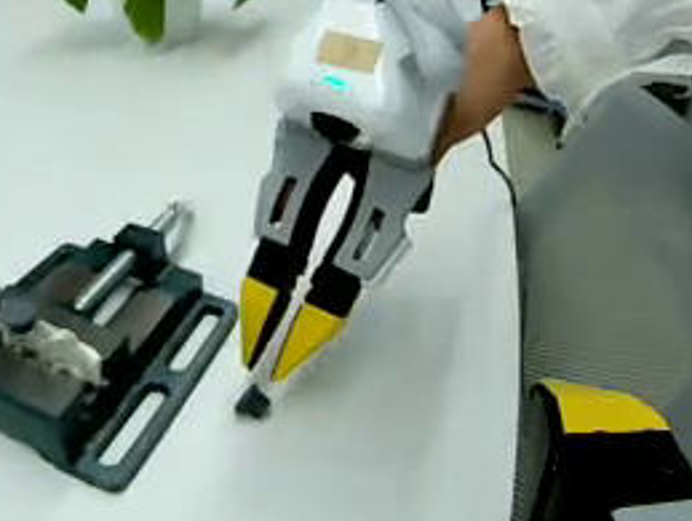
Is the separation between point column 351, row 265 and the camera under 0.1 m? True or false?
False
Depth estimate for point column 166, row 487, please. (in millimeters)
That's 250 mm.
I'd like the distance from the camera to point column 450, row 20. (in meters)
It's roughly 0.207 m from the lens.
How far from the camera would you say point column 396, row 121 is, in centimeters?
It's about 22.7 cm away.
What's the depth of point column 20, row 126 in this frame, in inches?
About 19.7 in.
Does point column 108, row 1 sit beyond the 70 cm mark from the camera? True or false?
True
